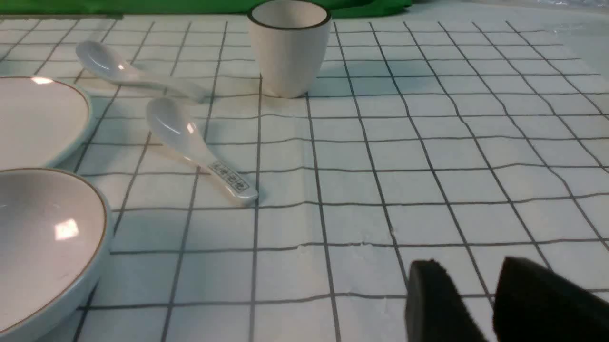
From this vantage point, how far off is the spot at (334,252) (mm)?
It's about 282 mm away.
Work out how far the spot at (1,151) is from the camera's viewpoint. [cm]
34.3 cm from the camera.
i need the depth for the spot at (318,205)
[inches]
Maybe 12.4 in.
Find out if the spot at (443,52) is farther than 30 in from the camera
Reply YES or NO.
NO
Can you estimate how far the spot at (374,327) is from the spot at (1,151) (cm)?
~31.7 cm
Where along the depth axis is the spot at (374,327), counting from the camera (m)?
About 0.243 m.
